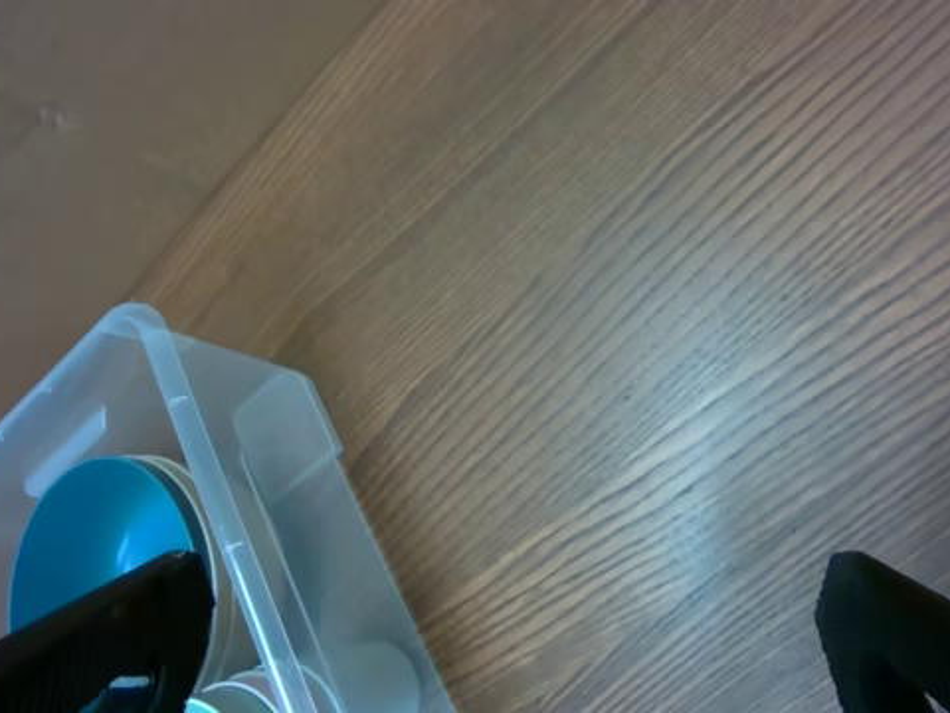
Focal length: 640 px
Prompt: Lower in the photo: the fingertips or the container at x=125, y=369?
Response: the fingertips

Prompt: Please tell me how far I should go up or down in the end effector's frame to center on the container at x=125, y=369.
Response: down: 0.096 m

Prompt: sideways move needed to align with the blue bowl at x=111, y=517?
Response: left: 0.268 m

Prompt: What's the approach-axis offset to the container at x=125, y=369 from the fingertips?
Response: about 0.270 m

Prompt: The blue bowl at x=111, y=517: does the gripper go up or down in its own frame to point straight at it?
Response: down

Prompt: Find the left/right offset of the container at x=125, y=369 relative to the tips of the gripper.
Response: left: 0.229 m

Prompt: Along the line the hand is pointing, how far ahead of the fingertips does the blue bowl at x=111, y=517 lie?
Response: about 0.273 m

